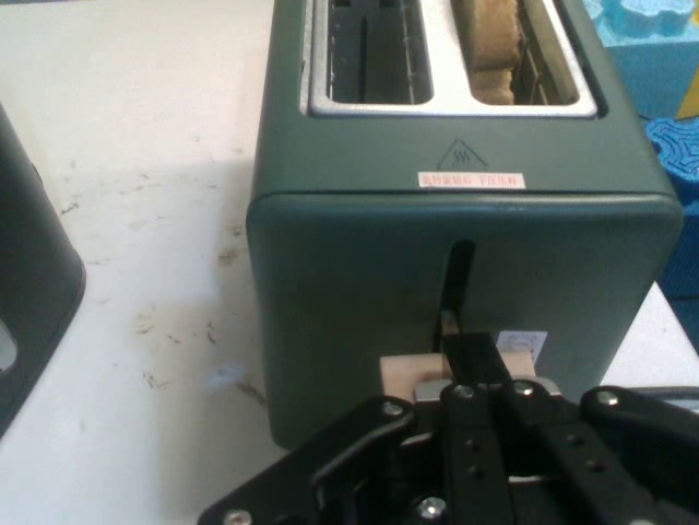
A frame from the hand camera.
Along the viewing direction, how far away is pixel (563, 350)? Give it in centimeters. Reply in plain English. The camera is 23.3 cm from pixel (563, 350).
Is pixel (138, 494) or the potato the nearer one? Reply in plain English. No potato in view, so I can't say.
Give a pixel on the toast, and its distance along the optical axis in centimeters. (493, 44), 21.4 cm
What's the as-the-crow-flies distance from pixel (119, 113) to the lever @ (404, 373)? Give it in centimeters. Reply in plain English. It comes to 36.1 cm.
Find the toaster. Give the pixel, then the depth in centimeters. (360, 295), 20.8 cm
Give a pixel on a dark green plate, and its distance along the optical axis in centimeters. I can't see the dark green plate here.
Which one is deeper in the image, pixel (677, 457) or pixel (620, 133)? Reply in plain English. Pixel (620, 133) lies farther out.
